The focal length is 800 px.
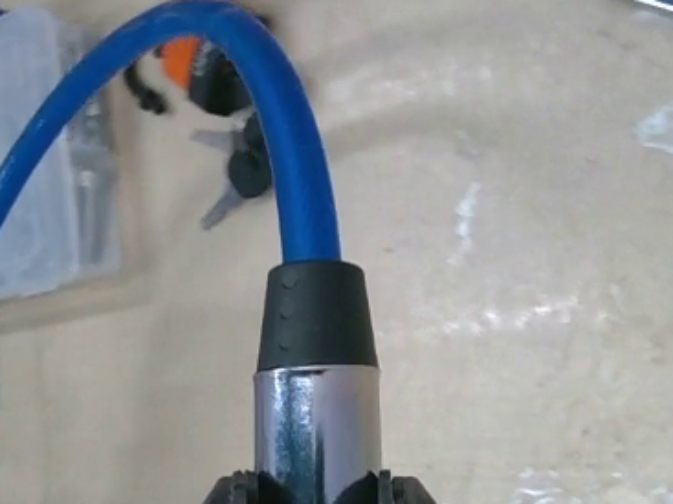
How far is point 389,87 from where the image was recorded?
0.320 m

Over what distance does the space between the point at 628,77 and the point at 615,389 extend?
0.102 m

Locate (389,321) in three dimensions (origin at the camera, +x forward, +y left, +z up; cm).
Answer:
(31.6, -2.1, -2.8)

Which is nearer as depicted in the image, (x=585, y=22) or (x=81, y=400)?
(x=585, y=22)

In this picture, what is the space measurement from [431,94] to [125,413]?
22.8cm

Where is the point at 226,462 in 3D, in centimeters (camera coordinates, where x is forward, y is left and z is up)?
(36.7, 5.2, -9.9)

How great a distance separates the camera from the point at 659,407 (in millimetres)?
254

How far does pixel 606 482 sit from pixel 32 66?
324mm

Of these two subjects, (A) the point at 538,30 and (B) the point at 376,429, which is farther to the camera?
(A) the point at 538,30

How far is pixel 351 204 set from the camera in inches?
12.94

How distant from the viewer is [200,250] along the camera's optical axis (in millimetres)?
380

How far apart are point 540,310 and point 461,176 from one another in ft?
0.191

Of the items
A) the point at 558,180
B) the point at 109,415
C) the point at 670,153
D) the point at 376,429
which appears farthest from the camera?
the point at 109,415

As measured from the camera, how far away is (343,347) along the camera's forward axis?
0.446 ft

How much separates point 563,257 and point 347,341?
0.520ft

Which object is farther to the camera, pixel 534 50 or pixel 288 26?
pixel 288 26

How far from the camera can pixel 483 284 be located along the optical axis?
0.960ft

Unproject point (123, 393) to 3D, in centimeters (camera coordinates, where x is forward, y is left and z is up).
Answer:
(41.2, 11.1, -7.4)

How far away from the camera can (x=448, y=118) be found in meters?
0.304

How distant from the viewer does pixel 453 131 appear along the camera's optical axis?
11.89 inches

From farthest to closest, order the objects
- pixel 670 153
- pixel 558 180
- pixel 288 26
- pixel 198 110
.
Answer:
pixel 198 110 → pixel 288 26 → pixel 558 180 → pixel 670 153

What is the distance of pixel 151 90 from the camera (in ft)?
1.304

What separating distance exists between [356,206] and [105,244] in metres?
0.145
